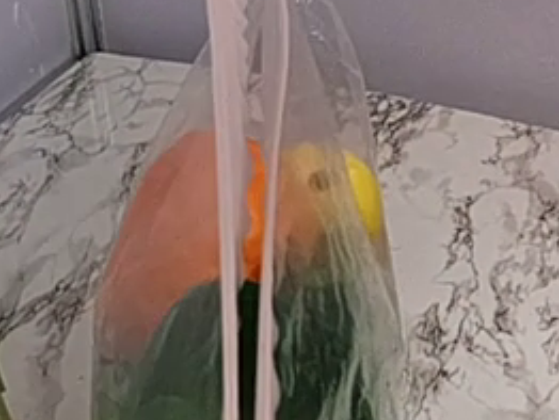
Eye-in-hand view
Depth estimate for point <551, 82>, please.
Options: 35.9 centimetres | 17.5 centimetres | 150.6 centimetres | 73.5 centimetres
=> 73.5 centimetres
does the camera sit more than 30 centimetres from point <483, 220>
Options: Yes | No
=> Yes
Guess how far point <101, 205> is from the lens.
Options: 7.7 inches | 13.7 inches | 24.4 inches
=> 24.4 inches
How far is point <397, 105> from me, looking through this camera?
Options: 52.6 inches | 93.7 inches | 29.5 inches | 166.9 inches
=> 29.5 inches
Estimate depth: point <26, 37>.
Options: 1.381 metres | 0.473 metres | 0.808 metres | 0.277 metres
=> 0.808 metres
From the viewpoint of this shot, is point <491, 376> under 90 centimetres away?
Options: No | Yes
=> Yes
